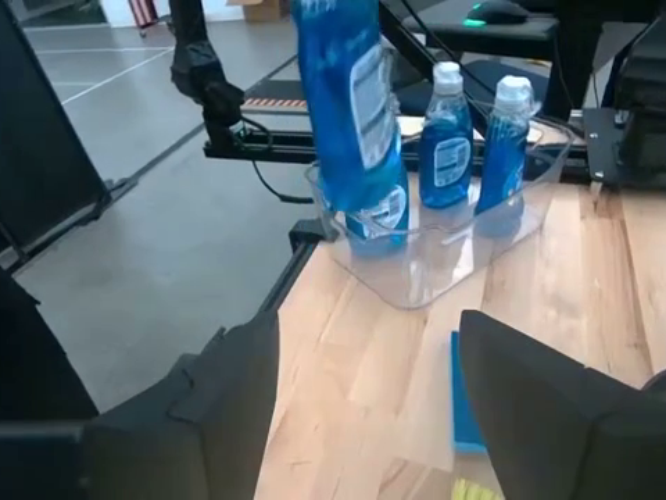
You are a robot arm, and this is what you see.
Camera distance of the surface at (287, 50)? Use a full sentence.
The surface at (287, 50) has a depth from the camera of 4.168 metres.
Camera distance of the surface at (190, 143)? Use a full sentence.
The surface at (190, 143) has a depth from the camera of 2.913 metres.
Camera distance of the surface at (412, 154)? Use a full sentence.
The surface at (412, 154) has a depth from the camera of 0.613 metres.
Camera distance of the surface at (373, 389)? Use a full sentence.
The surface at (373, 389) has a depth from the camera of 0.380 metres.
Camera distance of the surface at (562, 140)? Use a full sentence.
The surface at (562, 140) has a depth from the camera of 0.632 metres.
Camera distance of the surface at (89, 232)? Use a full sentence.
The surface at (89, 232) has a depth from the camera of 2.216 metres.
